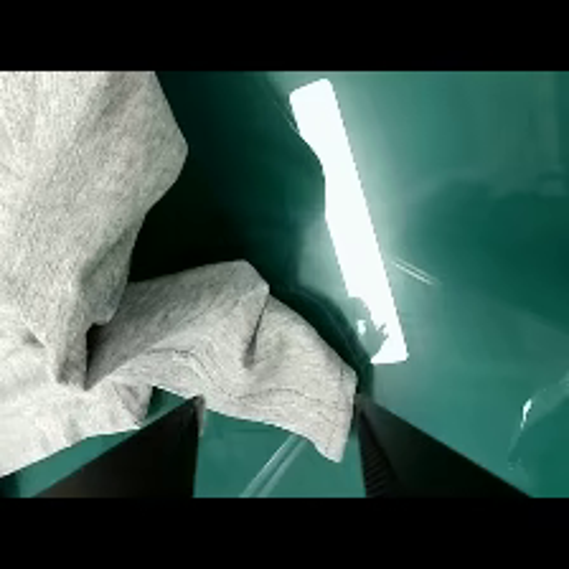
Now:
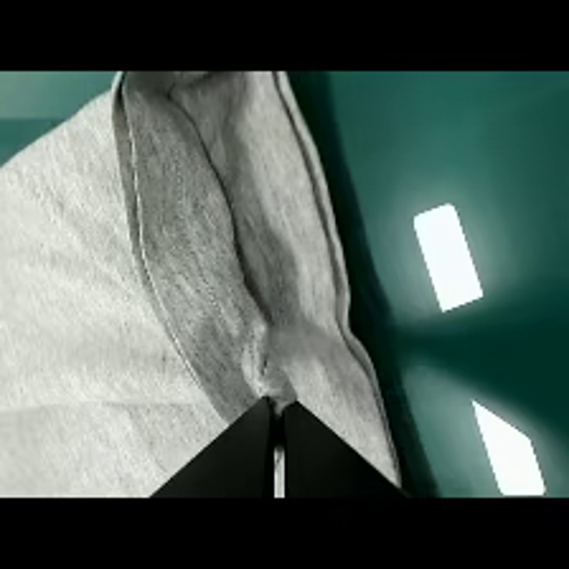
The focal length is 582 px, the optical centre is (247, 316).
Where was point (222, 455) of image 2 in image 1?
on the gripper
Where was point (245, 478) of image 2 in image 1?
on the gripper
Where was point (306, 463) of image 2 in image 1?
on the gripper
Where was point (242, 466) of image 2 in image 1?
on the gripper
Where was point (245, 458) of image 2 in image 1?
on the gripper
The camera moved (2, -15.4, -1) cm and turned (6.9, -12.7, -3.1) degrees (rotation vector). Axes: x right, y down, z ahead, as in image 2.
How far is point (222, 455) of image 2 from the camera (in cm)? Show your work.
Same point in image 1: it moves with the camera, so can't triangulate
Estimated depth ≈ 14.7 cm
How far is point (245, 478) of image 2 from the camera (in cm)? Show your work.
Same point in image 1: it moves with the camera, so can't triangulate
Estimated depth ≈ 13.5 cm
